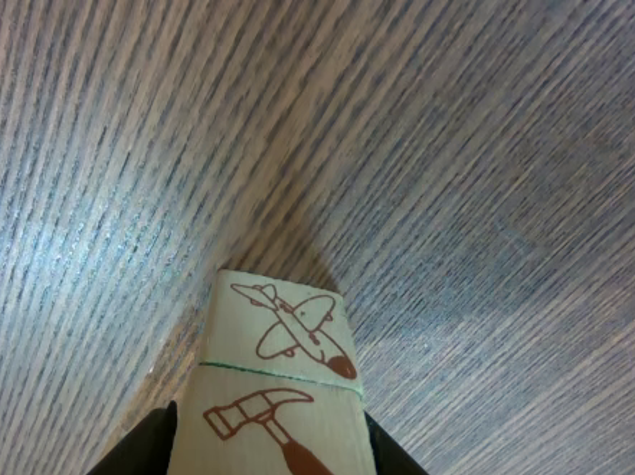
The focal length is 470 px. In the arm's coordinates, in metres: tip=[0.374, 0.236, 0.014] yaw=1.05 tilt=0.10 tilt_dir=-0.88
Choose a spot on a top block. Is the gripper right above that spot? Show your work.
Top block: at (278, 328)
Spot straight below the gripper: (262, 349)
Gap right in the image ≈ 0.004 m
Gap up in the image ≈ 0.022 m
Image right, in the arm's axes = (cos(yaw), sin(yaw)) = (cos(1.05), sin(1.05)) = (0.498, 0.867)
Image up, in the arm's axes = (-sin(yaw), cos(yaw)) = (-0.867, 0.498)
Move = gap right × image right + gap up × image up = 0.004 × (0.498, 0.867) + 0.022 × (-0.867, 0.498) = (-0.017, 0.014) m
Target = tip + move = (0.374, 0.236) + (-0.017, 0.014) = (0.357, 0.250) m
Distance to move = √((-0.017)² + 0.014²) = 0.022 m
Lined up (within 0.02 m)? 0.022 ≥ 0.02, so no
